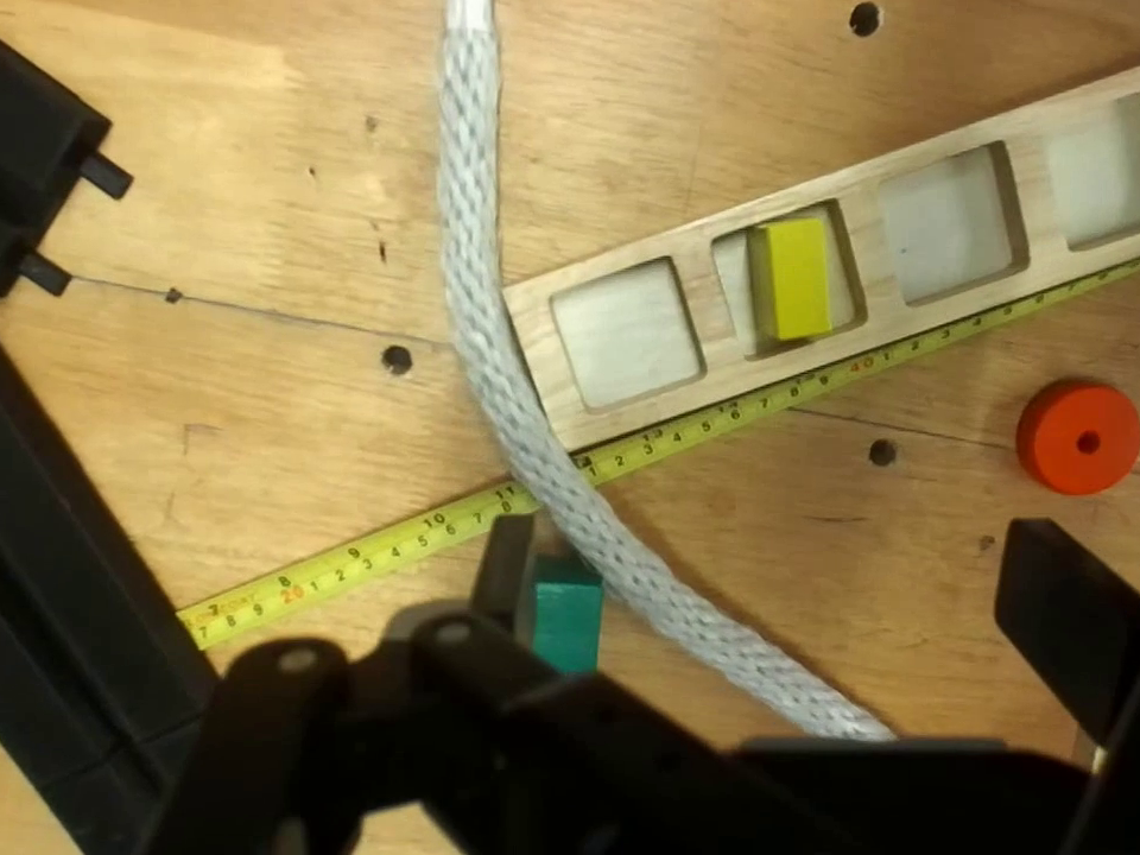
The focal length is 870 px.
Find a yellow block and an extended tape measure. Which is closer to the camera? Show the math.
Yellow block: at (786, 245), depth ≈ 23.7 cm
Extended tape measure: at (380, 553), depth ≈ 28.2 cm
Compare the depths: 23.7 < 28.2
Closer to the camera: yellow block
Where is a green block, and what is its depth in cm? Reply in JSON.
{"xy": [570, 586], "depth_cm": 26.2}
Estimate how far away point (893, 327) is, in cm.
26.0
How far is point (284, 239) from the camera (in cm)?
26.1
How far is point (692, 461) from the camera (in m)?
0.28
